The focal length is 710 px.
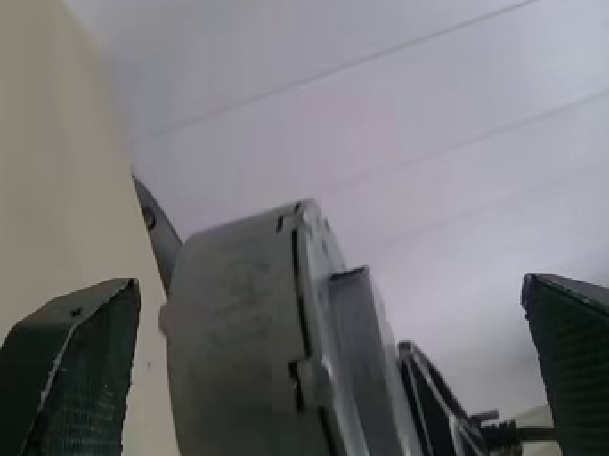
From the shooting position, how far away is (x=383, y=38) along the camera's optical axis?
934 mm

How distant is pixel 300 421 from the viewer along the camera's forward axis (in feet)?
0.30

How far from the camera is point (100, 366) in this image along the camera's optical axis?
85 millimetres

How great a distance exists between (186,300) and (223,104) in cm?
87.7

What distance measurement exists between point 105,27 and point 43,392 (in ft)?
2.62

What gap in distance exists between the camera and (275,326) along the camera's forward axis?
100mm

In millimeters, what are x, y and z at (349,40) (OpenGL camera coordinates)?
(58, 246, -923)

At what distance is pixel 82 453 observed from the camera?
7.6 cm

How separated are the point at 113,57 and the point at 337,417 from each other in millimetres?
816

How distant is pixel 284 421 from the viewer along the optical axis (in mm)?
93

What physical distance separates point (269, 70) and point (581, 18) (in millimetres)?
437

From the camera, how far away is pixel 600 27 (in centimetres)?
100.6

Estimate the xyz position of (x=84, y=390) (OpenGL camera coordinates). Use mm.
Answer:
(-25, -18, -78)

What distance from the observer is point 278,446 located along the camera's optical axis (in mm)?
94

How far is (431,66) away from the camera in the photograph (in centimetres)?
100.1

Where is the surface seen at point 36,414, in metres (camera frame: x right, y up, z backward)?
(-0.025, -0.017, -0.064)
